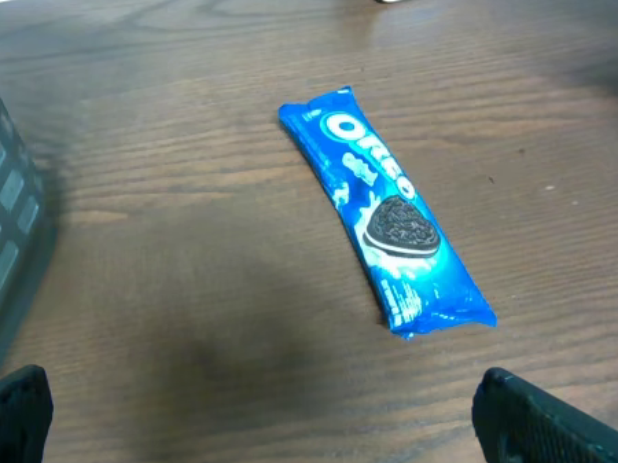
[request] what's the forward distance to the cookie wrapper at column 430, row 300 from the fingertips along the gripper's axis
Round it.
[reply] ~13 cm.
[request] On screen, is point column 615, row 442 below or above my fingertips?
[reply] Below.
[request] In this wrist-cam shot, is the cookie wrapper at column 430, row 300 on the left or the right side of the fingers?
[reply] Right.
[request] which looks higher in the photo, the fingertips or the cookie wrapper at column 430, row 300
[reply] The cookie wrapper at column 430, row 300.
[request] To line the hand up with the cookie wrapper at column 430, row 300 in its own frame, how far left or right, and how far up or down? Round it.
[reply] Right by 9 cm, then down by 7 cm.
